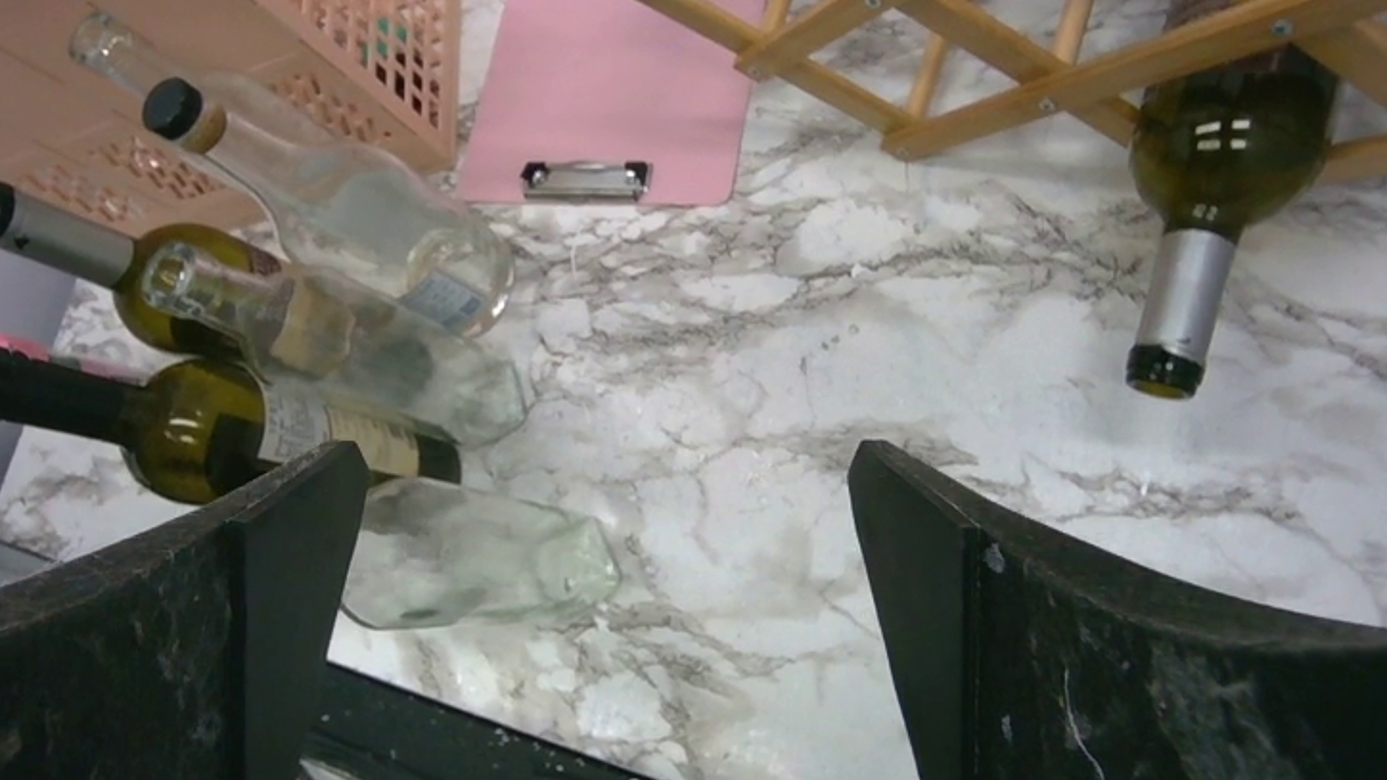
Any idea how wide the wine bottle located at (x=338, y=347) is? 6.4 centimetres
In this picture, how far from the camera is the wine bottle located at (x=338, y=347)? 43.9 centimetres
